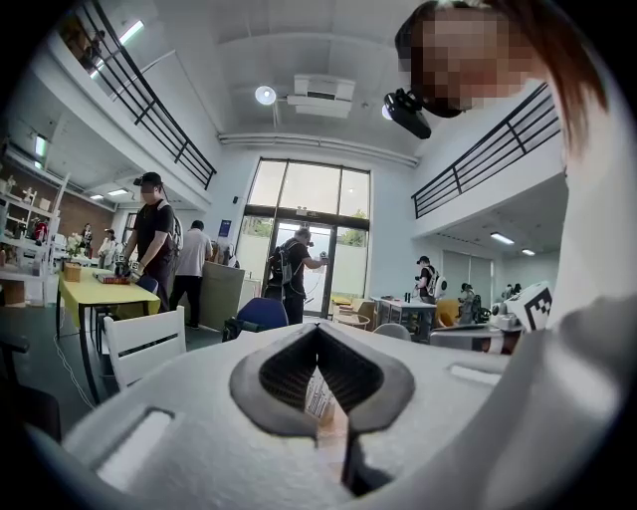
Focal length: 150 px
Of the two, pixel (185,182) and pixel (301,188), which is closest to the camera? Format: JSON
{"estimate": "pixel (185,182)"}
Assess if pixel (287,301) is at a larger distance from the camera than pixel (222,292). Format: JSON
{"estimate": false}
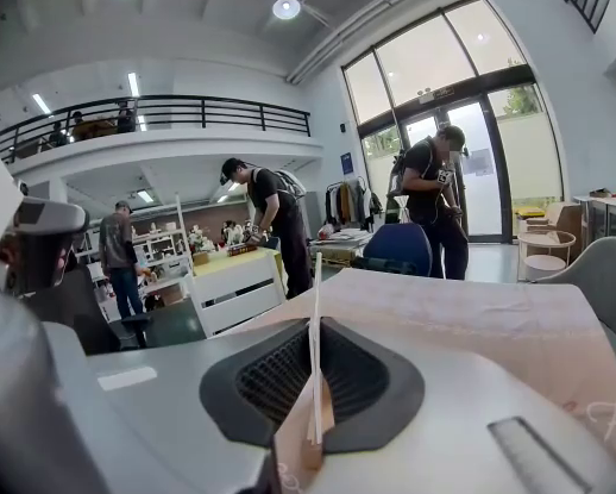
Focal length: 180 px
Of the two, pixel (403,270) and pixel (250,77), which is closest to the camera? Format: JSON
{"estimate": "pixel (403,270)"}
Assess if pixel (395,187) is at a larger distance from the camera than pixel (341,148). Format: JSON
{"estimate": false}
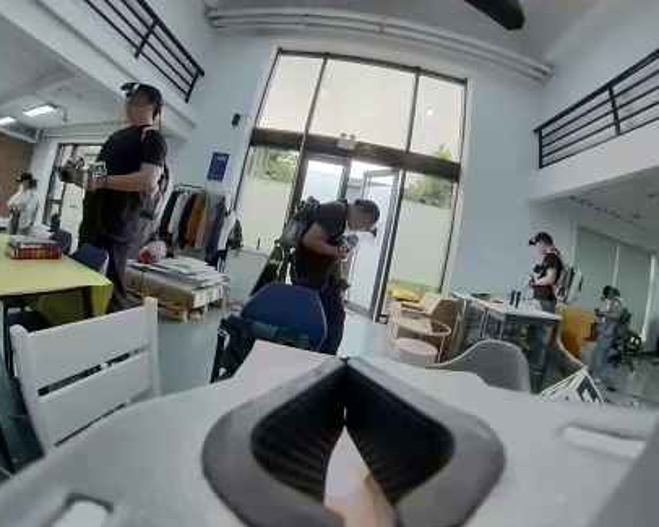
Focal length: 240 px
Of the two, pixel (190,214) and pixel (279,214), which is closest to the camera? Format: JSON
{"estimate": "pixel (190,214)"}
